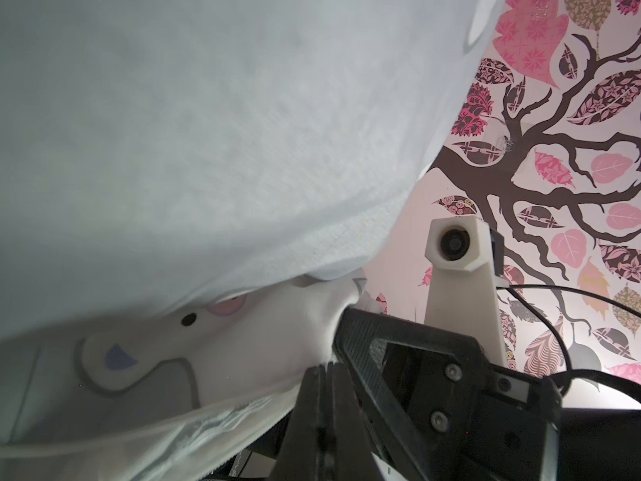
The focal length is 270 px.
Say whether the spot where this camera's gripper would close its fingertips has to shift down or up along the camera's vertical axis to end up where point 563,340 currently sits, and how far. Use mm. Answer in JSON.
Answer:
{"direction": "down", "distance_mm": 117}

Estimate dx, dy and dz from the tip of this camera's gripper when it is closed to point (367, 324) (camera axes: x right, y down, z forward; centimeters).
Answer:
(2.0, -1.6, 1.6)

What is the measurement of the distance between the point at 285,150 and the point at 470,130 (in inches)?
21.22

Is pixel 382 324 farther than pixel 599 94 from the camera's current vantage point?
No

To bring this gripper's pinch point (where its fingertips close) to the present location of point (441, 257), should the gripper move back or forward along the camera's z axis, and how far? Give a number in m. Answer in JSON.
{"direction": "forward", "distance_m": 0.084}

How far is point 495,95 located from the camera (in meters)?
0.459

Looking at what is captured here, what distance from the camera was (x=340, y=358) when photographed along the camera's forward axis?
4.18 inches

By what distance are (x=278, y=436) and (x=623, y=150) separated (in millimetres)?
624

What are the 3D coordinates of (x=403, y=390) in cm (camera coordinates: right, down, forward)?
(4.0, 6.8, 13.2)

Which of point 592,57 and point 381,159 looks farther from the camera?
point 592,57

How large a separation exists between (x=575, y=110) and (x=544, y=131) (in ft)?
0.158

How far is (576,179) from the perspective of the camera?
0.441 meters

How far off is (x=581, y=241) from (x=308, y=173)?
0.593 m

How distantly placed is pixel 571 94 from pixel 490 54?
13.9 centimetres

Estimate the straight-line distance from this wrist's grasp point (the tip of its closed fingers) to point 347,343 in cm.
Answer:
1.8

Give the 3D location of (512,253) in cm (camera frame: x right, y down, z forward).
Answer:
(34.5, 2.1, 48.6)

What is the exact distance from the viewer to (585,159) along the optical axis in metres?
0.434

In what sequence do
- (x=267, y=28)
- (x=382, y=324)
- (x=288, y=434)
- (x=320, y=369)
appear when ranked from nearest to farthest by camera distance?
(x=267, y=28) → (x=288, y=434) → (x=320, y=369) → (x=382, y=324)

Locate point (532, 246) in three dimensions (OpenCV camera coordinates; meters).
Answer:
(0.372, 0.009, 0.475)

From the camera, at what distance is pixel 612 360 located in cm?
46.2

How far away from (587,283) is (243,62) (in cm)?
62.9

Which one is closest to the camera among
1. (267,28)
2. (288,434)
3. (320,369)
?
(267,28)

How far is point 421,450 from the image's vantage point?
0.359ft

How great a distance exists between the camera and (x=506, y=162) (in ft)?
1.536

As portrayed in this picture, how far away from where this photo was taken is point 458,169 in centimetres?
49.5

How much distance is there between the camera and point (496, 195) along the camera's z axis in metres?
0.481
